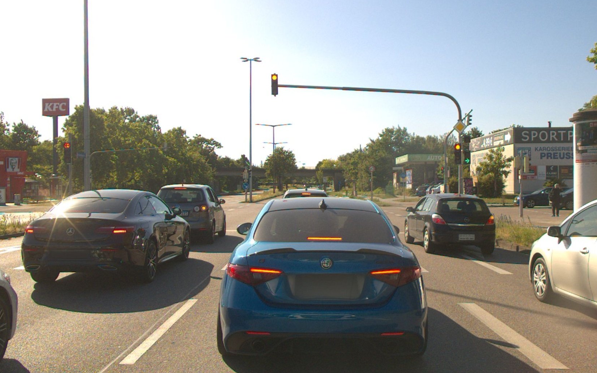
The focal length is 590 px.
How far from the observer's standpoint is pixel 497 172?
5225cm

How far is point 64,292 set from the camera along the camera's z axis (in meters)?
8.79

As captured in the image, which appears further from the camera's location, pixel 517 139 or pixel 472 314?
pixel 517 139

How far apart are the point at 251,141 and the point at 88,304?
54.1 m

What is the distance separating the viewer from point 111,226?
8.74m

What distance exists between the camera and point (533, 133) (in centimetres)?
5435

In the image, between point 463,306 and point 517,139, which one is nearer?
point 463,306

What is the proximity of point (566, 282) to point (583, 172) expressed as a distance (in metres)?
16.5

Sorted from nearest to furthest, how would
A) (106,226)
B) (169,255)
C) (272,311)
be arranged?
(272,311)
(106,226)
(169,255)

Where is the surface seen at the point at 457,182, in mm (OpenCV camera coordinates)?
(17014, -454, 61987)

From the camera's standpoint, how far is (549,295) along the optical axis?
8052mm

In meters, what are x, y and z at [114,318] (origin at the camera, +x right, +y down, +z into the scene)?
(-2.16, 1.48, 6.99)

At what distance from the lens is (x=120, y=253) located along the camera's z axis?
869 centimetres

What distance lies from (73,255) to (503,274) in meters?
7.49

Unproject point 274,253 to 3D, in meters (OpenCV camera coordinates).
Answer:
(-0.19, 0.50, 4.57)

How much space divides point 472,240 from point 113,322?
9.49 meters

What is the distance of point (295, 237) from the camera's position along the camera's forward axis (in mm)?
4638

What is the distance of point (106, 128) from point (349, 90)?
54.6m

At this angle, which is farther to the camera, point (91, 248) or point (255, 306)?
point (91, 248)

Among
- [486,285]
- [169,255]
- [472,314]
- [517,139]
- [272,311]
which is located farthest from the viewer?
[517,139]

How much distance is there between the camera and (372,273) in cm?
451

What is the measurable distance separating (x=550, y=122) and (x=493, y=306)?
51.9 metres

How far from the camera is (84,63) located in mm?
25793
